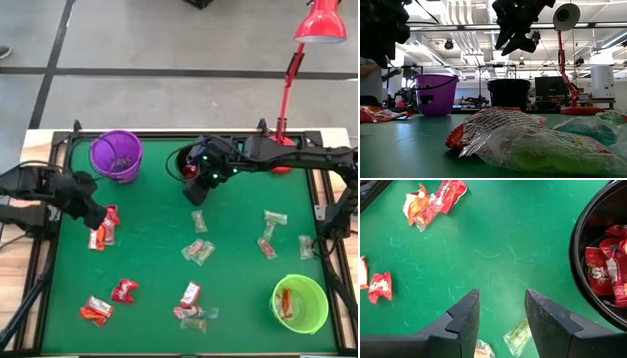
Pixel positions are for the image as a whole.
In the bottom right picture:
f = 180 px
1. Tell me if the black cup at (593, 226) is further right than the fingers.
Yes
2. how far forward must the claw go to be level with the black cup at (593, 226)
~12.2cm
